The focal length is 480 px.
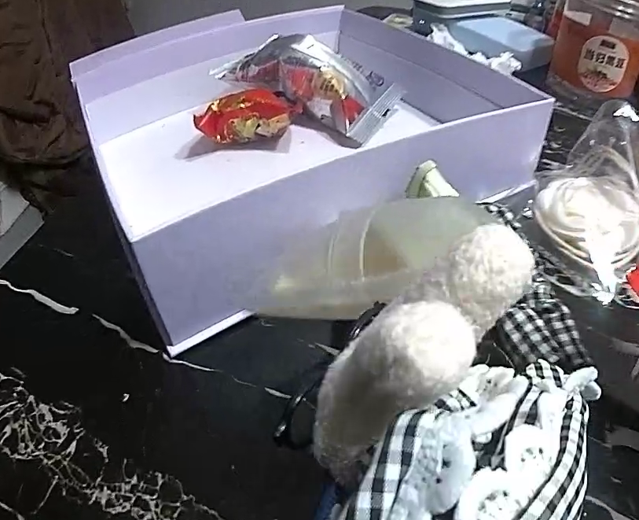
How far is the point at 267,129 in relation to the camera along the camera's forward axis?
28.7cm

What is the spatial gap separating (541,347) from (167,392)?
0.143 m

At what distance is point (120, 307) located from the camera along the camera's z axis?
0.214 meters

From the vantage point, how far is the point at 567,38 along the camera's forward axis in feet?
1.137

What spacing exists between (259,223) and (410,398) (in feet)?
0.395

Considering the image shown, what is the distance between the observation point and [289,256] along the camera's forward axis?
0.649 ft

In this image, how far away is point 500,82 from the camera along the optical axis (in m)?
0.259

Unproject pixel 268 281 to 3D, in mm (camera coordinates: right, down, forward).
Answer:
(-21, 8, 200)

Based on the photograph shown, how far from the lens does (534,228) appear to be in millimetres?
230

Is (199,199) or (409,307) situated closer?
(409,307)

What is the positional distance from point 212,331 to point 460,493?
14.6cm

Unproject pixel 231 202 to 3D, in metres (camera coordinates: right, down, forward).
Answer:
(-0.031, -0.020, 0.167)

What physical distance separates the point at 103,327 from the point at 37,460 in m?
0.068

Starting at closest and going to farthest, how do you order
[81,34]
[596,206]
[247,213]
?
[247,213] → [596,206] → [81,34]

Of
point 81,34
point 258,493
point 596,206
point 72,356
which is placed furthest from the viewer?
point 81,34

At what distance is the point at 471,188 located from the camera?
0.238 meters

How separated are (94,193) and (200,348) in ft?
0.521

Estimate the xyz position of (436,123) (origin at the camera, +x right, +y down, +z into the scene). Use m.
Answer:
(0.076, -0.095, 0.317)

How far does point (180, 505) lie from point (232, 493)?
0.019m

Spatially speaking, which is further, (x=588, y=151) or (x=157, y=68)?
(x=157, y=68)

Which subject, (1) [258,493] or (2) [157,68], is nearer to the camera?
(1) [258,493]

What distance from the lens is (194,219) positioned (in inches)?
6.41

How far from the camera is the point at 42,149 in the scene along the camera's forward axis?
64.6cm
